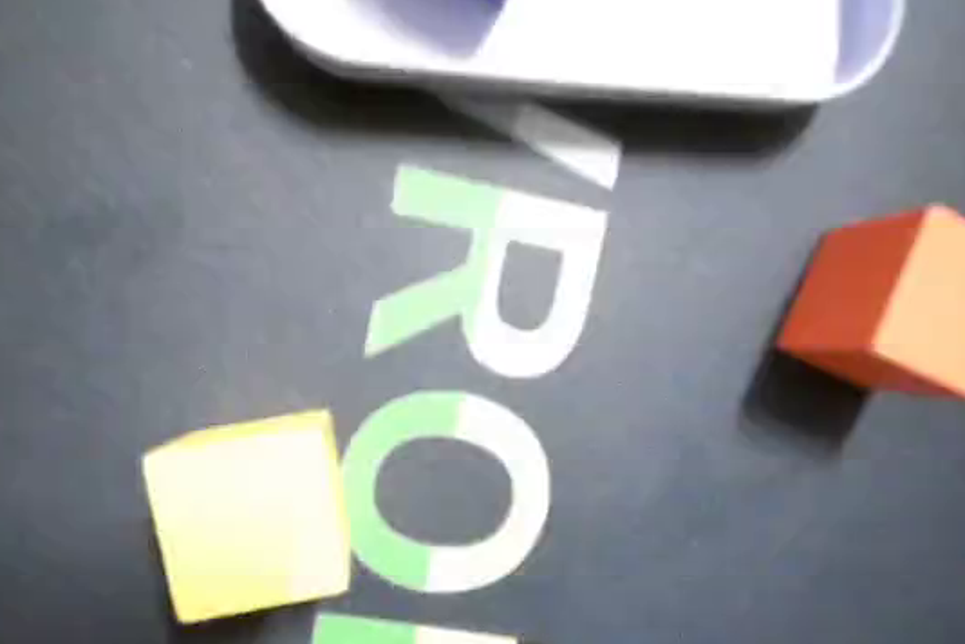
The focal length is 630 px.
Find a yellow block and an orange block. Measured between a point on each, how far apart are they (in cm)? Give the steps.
Yellow block: pixel (248, 511), depth ≈ 9.0 cm
Orange block: pixel (908, 306), depth ≈ 10.0 cm
Offset in the image plane ≈ 10.7 cm
Depth offset = 10.0 - 9.0 = 1.0 cm
Total distance = √(offset in the image plane² + depth offset²) = √(10.7² + 1.0²) = 10.7 cm
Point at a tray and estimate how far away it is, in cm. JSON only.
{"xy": [673, 24], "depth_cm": 11.0}
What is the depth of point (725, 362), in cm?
12.3
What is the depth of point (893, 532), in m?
0.133
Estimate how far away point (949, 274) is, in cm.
10.0
